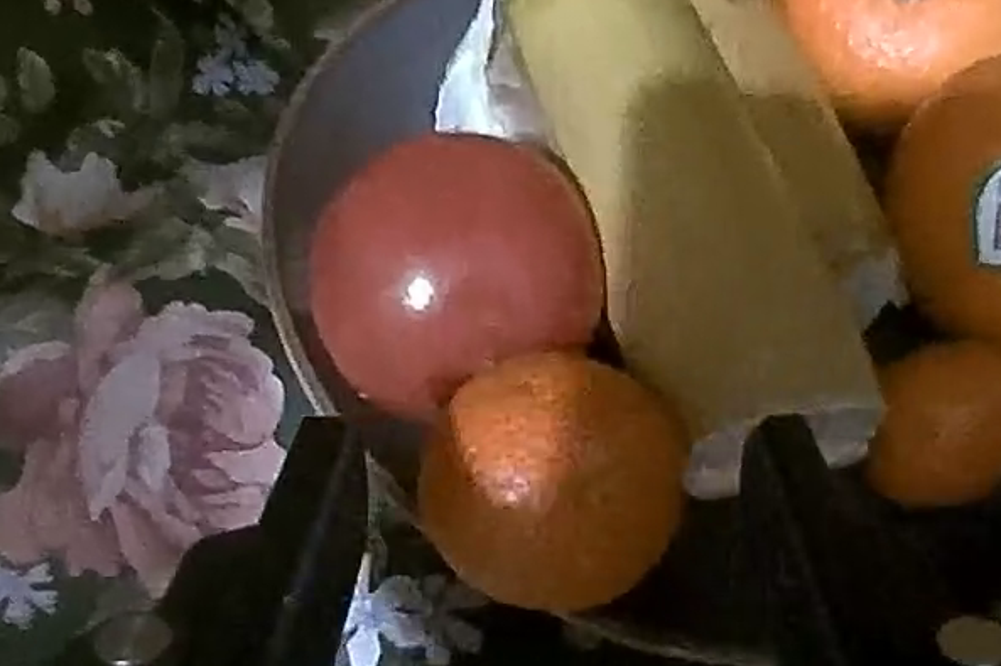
Turn the image upside down: which of the small orange at (552, 466) or the red apple would now appear lower?
Options: the red apple | the small orange
=> the red apple
Rotating the picture 90 degrees counterclockwise, which would sit farther left, the small orange at (552, 466) or the red apple?
Options: the red apple | the small orange
=> the red apple
